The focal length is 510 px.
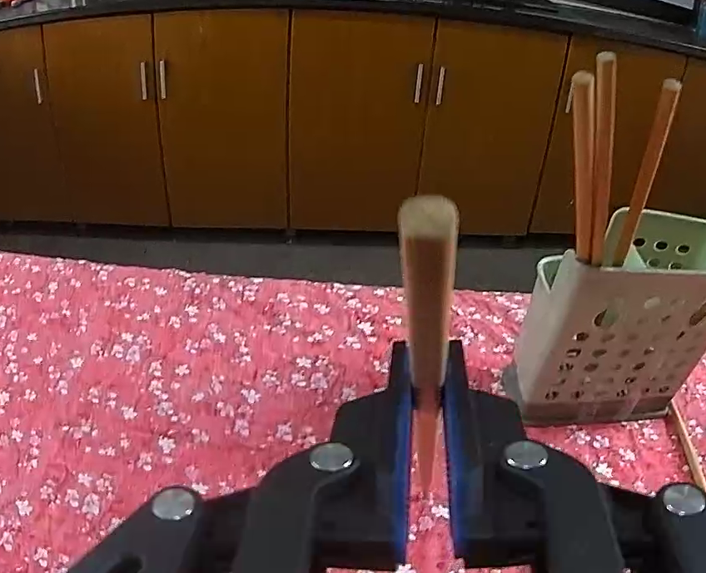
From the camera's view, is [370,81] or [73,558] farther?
[370,81]

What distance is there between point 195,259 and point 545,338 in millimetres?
1363

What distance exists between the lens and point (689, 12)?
1.519 meters

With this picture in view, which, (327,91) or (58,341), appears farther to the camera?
(327,91)

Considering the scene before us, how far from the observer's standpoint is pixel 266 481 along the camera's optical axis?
7.7 cm

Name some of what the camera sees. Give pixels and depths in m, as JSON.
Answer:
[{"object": "holder", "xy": [629, 331], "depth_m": 0.269}]

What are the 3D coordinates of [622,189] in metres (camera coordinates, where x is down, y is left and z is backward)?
(-0.304, -0.862, -1.462)

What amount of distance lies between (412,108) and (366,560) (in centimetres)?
135.4

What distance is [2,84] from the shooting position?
48.02 inches

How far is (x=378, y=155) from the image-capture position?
4.602 feet

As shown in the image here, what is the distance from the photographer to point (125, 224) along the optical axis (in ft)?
5.048

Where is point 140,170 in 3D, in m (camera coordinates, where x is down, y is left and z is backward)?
(-0.330, 0.648, -1.417)

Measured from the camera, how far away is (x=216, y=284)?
1.421 feet

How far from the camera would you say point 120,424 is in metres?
0.314

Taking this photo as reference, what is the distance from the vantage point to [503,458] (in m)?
0.079

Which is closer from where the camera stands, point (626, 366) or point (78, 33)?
point (626, 366)

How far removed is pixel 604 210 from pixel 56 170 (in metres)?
1.640

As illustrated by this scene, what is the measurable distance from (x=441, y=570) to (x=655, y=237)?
243 mm
